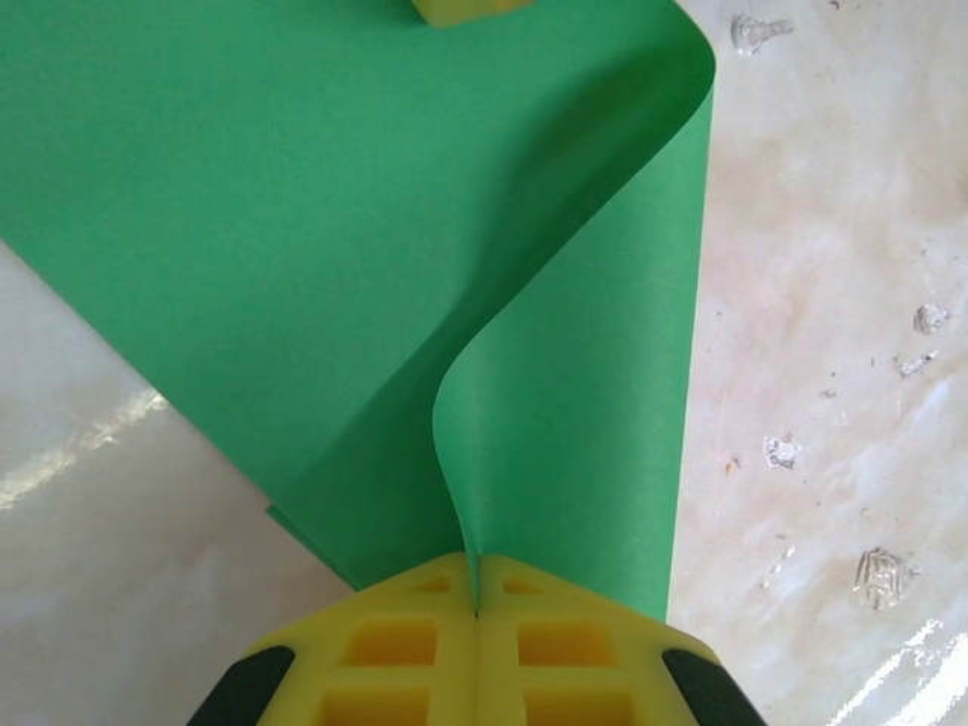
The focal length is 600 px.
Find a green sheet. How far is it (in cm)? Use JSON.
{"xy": [307, 204], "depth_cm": 8.5}
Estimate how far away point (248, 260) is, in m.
0.083
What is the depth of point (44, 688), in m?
0.082
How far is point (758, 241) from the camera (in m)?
0.110
